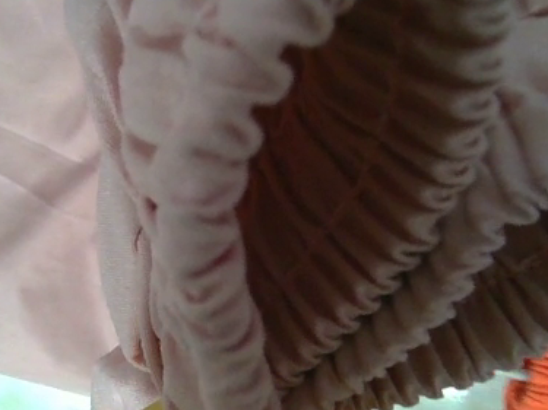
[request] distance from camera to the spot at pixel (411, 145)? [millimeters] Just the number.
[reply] 63
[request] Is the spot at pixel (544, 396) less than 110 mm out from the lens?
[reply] No
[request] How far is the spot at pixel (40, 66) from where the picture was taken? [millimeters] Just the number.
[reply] 308
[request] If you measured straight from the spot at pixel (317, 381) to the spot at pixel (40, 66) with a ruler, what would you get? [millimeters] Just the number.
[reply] 291
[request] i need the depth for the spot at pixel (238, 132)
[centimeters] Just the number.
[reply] 5.0
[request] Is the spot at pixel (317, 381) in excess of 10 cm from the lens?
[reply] No
